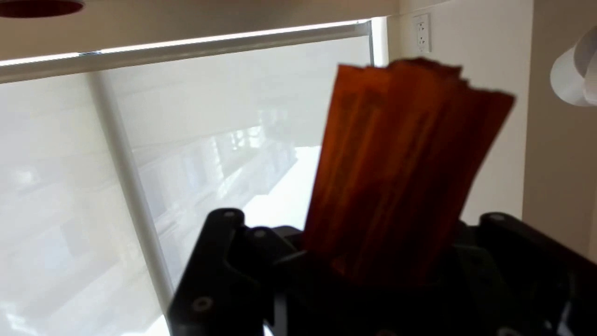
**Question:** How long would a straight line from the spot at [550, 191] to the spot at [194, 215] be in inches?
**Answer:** 39.6in

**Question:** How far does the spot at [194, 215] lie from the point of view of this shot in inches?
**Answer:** 43.4in

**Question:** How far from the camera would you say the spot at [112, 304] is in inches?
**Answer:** 41.8in

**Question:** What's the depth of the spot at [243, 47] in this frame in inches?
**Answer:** 39.2in

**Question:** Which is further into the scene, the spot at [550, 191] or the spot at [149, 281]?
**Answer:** the spot at [149, 281]

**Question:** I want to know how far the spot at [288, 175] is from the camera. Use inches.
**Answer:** 47.5in

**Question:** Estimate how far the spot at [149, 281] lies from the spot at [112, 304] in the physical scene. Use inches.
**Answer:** 4.8in

